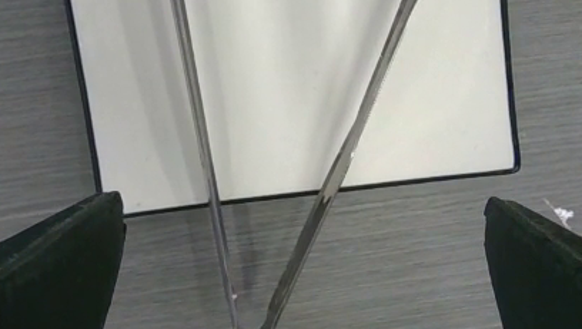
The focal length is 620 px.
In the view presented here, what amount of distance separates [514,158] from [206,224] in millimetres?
168

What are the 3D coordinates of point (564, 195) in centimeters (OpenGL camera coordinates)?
(15.3, -1.7, -34.0)

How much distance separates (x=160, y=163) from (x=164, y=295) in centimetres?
8.5

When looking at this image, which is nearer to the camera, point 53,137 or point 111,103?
point 111,103

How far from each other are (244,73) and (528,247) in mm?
215

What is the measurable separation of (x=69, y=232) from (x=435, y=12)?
0.232 meters

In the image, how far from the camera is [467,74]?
1.000ft

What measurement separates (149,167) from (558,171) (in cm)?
22.1

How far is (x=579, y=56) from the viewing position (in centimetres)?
32.0

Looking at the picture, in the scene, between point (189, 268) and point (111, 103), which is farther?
point (189, 268)

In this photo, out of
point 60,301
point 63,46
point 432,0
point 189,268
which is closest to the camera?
point 60,301

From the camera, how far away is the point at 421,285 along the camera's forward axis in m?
0.354

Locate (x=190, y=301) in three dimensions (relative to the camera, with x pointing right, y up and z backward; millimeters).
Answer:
(-57, -77, -357)

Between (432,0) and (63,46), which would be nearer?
(432,0)

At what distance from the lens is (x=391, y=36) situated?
0.296 meters

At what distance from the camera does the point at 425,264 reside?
0.351 m

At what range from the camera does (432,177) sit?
1.031 feet

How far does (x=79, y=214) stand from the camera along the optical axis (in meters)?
0.128

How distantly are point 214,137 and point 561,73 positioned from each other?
0.187 m

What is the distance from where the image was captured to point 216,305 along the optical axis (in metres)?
0.358

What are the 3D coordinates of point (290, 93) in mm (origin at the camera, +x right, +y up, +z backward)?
(0, 37, -314)

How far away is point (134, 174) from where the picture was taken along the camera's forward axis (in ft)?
1.037

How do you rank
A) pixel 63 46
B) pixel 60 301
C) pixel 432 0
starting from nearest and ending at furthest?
pixel 60 301 → pixel 432 0 → pixel 63 46
